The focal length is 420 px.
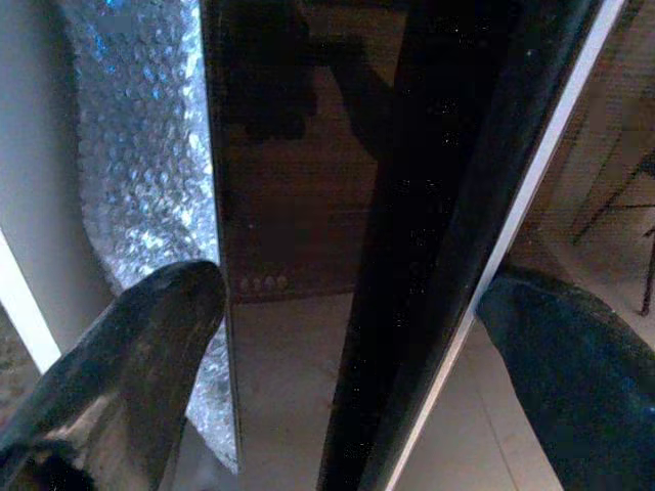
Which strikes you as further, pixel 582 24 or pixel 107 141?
pixel 107 141

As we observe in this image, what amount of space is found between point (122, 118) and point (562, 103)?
0.593 feet

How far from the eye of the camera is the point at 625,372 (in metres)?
0.064

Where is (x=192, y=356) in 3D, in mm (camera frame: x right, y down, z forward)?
(-27, 23, 81)

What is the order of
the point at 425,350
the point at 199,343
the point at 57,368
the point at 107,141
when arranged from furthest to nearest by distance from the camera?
the point at 107,141
the point at 425,350
the point at 199,343
the point at 57,368

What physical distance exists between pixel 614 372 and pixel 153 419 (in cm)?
7.2

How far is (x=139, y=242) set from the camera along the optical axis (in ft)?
0.715

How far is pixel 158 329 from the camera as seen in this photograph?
6.8 centimetres

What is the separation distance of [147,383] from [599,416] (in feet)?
0.224

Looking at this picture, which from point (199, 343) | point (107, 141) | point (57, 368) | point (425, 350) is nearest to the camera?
point (57, 368)

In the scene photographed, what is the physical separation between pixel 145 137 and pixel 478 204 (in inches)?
6.22

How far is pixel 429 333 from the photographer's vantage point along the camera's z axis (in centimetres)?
12.3

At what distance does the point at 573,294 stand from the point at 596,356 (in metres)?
0.013

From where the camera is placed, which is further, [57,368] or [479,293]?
[479,293]

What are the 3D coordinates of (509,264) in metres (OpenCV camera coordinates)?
(0.044, 0.006, 0.101)

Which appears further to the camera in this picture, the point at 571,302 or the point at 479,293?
the point at 479,293

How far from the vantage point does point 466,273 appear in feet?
0.339

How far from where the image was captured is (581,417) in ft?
0.223

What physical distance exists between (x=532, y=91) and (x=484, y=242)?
0.116 ft

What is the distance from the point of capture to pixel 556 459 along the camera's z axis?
6.5cm

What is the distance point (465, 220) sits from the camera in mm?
104

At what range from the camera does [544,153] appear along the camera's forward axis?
0.262ft

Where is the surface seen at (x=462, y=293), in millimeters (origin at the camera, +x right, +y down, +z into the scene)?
(34, 14, 105)
